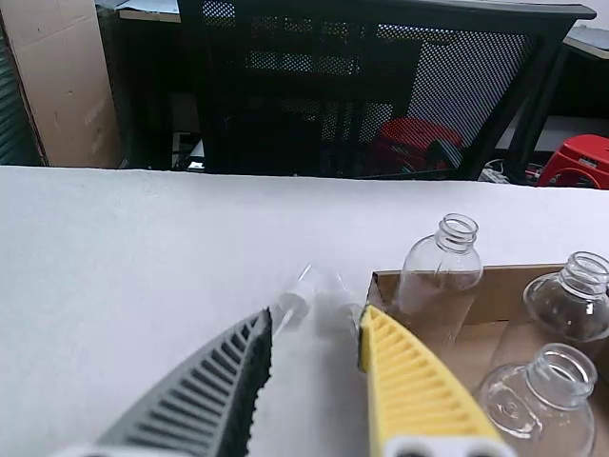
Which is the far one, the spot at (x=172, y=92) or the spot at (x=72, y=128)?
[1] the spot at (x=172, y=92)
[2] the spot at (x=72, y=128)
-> 1
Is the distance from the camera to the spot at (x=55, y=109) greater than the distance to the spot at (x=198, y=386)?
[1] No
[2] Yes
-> 2
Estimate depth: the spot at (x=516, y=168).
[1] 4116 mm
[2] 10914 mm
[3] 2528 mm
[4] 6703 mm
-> 3
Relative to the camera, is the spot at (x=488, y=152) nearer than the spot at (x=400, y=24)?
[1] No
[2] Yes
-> 1
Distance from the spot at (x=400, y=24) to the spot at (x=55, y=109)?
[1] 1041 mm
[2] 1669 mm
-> 1
